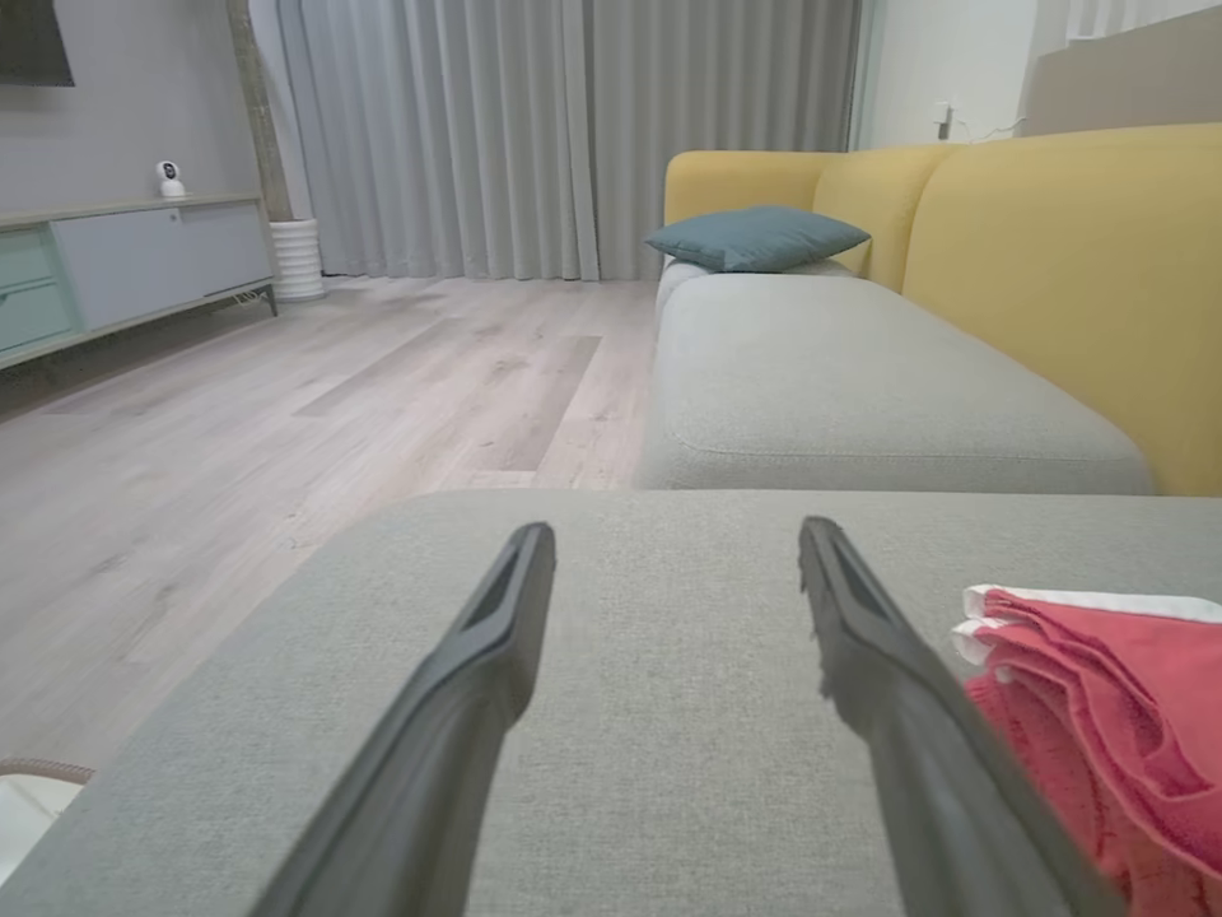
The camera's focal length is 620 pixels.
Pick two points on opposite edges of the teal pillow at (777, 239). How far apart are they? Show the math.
Actual span ≈ 66.1 cm
Endpoints: (646, 239), (870, 239)
Apparent span = 870 − 646 = 224 px
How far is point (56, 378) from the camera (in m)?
1.899
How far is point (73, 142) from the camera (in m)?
2.040
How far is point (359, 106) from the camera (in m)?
3.340
